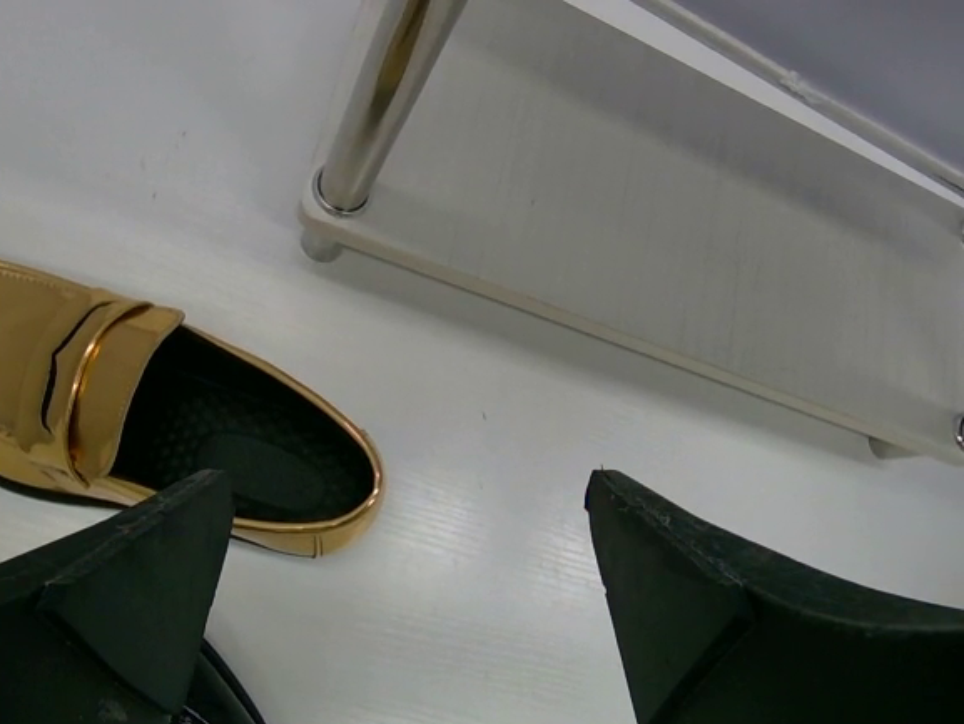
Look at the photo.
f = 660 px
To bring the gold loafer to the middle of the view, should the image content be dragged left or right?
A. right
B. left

A

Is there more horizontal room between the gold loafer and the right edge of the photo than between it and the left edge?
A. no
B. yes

B

